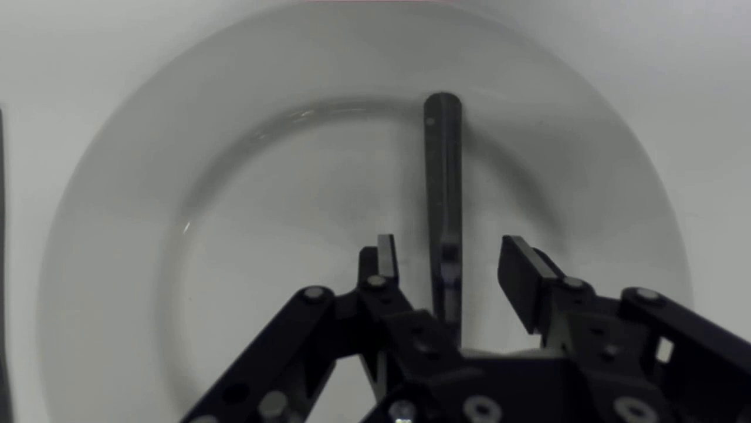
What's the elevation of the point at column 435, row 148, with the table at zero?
20 millimeters

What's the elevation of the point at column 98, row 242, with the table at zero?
19 millimeters

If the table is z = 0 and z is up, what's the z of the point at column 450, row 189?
21 millimeters

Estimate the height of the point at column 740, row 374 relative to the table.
96 millimeters

